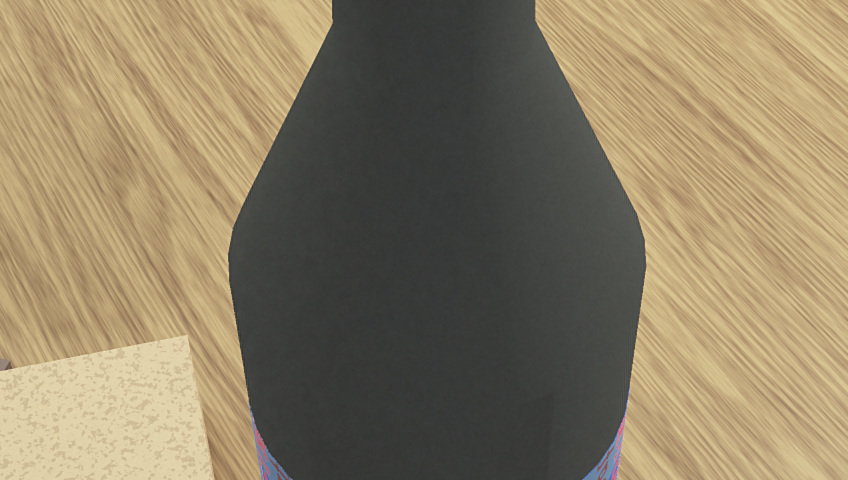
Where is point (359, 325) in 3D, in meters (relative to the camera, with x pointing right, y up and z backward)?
(-0.010, -0.014, -0.248)

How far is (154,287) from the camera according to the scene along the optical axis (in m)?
0.519

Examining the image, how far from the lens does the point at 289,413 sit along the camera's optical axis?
27.0 centimetres

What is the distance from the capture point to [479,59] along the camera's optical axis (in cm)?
22.6

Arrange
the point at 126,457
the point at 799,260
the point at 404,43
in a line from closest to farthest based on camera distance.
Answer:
the point at 404,43 → the point at 126,457 → the point at 799,260

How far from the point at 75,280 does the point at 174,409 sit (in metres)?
0.099

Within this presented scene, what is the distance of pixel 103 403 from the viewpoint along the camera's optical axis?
44.3 cm

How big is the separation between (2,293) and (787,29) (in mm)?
317

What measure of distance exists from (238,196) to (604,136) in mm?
137

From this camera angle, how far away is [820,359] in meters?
0.494

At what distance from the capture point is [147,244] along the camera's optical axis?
0.532m

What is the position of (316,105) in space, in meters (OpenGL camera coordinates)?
(-0.017, 0.021, -0.243)

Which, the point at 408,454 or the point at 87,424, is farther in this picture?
the point at 87,424

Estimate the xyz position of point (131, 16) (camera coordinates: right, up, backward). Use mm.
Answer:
(-118, 90, -617)

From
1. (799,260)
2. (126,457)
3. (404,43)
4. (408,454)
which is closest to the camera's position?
(404,43)

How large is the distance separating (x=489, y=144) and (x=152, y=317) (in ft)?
0.970

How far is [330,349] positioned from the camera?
0.252m

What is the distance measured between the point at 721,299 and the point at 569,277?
272 millimetres

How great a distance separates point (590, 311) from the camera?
0.256m

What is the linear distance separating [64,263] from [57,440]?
10.6 cm

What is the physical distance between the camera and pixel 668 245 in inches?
20.80

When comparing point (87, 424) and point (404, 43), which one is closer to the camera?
point (404, 43)
